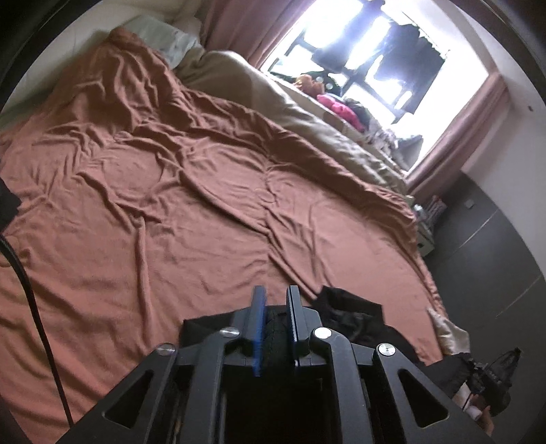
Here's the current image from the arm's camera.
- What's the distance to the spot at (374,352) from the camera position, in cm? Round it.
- It's roughly 6 cm from the lens.
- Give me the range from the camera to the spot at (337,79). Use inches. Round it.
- Somewhere near 67 in.
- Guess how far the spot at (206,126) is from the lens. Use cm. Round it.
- Roughly 57 cm.
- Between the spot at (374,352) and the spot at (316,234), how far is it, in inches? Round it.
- Close to 17 in.
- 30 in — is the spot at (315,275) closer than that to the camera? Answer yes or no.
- yes
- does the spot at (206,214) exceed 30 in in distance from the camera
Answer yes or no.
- no
